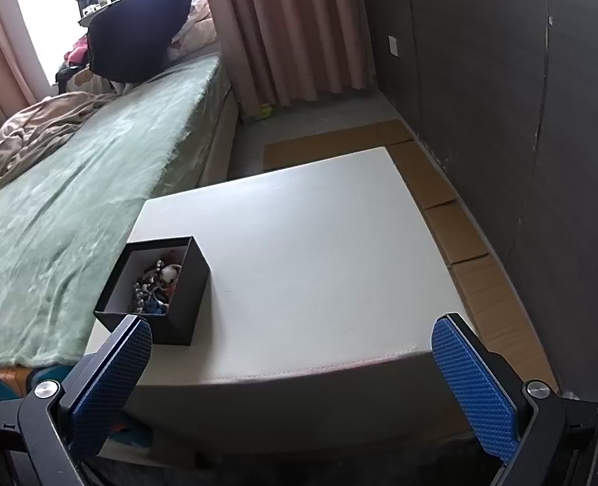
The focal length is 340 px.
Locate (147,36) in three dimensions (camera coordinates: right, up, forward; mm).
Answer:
(-784, 1063, 1384)

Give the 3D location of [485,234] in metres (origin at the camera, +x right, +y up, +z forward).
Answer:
(0.560, 0.017, 0.904)

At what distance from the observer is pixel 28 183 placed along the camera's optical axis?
932 millimetres

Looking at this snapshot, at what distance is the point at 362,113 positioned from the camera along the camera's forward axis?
1.63 meters

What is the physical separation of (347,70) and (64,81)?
1.82m

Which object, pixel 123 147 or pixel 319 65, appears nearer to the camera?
pixel 123 147

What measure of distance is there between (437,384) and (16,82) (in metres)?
2.62

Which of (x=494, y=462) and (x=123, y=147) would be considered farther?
(x=123, y=147)

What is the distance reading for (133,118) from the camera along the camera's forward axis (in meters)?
1.05

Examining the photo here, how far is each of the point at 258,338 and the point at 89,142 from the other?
1080 mm

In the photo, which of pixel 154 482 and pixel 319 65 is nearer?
pixel 154 482

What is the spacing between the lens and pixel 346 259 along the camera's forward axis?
0.39 m

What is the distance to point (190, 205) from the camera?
21.15 inches

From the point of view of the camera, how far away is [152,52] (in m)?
1.47

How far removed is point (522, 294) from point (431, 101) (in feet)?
2.50

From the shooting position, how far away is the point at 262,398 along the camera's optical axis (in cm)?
32.3

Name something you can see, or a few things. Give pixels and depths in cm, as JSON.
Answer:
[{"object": "jewelry", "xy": [157, 280], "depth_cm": 37.6}, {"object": "box", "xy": [182, 310], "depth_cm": 33.7}]

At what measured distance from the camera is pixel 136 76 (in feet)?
4.90
